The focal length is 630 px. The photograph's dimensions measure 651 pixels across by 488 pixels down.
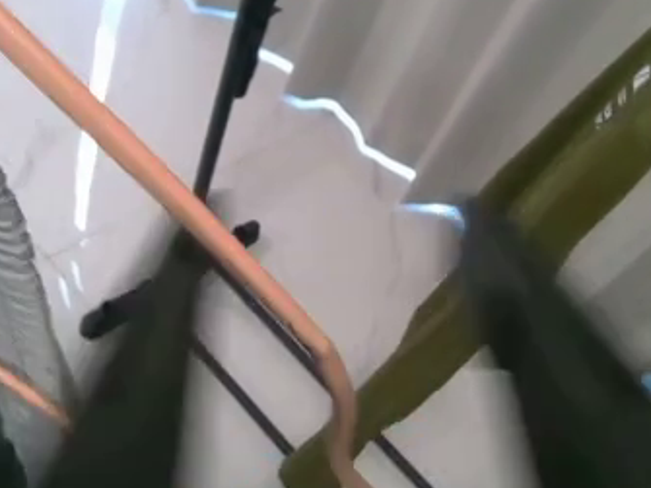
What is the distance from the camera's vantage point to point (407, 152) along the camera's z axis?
156.2cm

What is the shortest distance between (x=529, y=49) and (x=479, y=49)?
11.7 centimetres

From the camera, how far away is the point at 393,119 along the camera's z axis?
153.1 centimetres

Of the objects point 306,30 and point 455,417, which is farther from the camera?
point 306,30

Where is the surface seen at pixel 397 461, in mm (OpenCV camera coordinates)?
(126, 386, 1127)

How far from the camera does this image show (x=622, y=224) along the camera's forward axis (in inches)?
48.49

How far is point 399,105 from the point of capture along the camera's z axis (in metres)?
1.50

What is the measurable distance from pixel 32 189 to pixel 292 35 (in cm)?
77.9

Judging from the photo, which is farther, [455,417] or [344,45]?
[344,45]

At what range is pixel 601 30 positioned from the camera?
1138 millimetres

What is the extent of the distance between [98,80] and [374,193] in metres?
0.71

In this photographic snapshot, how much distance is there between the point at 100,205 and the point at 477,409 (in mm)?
856

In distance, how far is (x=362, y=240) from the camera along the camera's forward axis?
143.5 cm

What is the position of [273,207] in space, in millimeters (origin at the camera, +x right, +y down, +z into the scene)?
(-120, -83, 1403)

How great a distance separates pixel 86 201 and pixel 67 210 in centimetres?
4.5

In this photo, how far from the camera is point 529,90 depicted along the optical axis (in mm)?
1275

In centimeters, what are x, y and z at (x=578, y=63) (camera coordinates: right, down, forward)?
(47.3, -34.1, 119.4)

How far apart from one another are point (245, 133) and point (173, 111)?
17.9 centimetres

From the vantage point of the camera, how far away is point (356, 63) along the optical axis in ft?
5.08

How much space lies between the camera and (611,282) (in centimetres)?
131.7
